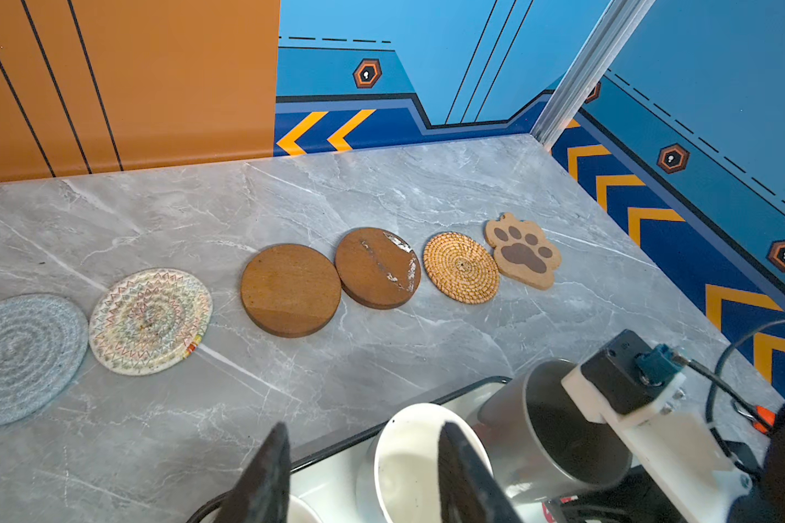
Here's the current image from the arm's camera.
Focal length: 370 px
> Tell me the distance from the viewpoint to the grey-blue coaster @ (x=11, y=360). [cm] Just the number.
31.1
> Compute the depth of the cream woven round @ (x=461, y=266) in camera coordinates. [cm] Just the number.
49.5
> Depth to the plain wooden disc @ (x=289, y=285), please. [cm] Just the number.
40.8
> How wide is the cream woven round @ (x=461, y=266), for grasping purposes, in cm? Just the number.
10.7
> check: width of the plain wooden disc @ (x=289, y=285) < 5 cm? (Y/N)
N.
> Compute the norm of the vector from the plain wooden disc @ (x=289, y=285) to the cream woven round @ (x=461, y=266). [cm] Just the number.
23.1
